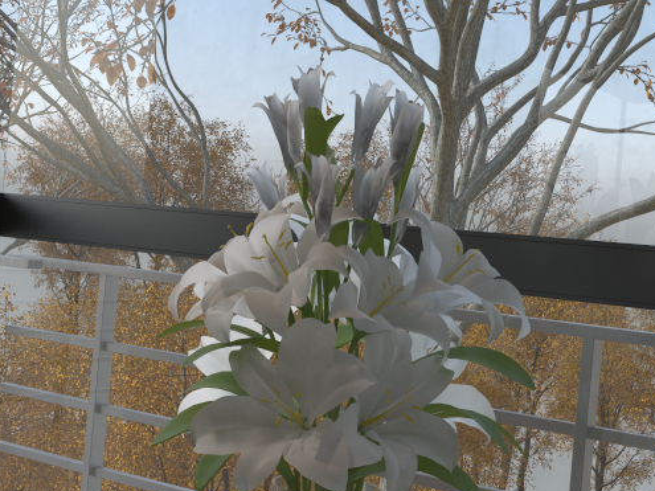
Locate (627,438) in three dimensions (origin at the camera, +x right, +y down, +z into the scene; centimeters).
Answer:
(134, 86, 532)

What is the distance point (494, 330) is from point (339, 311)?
201mm

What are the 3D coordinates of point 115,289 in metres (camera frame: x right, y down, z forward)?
(-1.29, 0.27, 7.12)

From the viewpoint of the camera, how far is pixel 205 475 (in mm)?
1375

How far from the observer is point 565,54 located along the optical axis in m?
3.91

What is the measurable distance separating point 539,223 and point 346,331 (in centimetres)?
1253

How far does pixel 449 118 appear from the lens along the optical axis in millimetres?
13739

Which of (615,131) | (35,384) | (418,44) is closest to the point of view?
(418,44)

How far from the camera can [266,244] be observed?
1.41 meters

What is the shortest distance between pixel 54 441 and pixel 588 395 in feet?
156

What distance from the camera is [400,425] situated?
1405 mm

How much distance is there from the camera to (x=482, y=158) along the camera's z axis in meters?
16.1

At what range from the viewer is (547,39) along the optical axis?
738 inches

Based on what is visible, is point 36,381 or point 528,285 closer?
point 528,285

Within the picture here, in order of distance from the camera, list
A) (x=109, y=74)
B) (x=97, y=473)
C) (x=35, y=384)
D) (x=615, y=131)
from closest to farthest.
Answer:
1. (x=97, y=473)
2. (x=109, y=74)
3. (x=615, y=131)
4. (x=35, y=384)

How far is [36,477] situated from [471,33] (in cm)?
4100

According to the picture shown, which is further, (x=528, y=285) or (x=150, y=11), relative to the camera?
(x=150, y=11)

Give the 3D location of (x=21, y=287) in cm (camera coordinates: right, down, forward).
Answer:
(-132, 18, 501)

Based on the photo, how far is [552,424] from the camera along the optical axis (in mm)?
5598

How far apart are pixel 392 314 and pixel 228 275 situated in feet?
0.66

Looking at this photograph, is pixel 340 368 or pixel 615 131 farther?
pixel 615 131

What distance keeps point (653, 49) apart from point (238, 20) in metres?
1.63

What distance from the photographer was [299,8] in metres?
4.44
